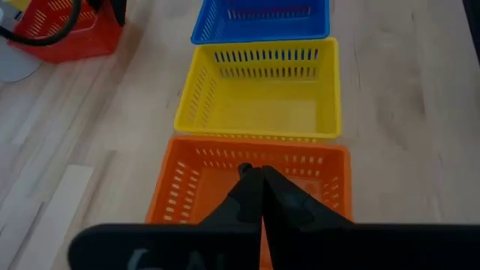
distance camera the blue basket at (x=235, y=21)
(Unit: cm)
around 36.0 cm

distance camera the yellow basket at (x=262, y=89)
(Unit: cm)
around 30.5 cm

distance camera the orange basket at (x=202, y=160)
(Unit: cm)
around 25.2 cm

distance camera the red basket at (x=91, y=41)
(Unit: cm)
around 37.3 cm

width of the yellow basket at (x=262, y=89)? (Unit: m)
around 0.151 m

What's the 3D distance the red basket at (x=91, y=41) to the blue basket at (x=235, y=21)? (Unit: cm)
around 22.7 cm

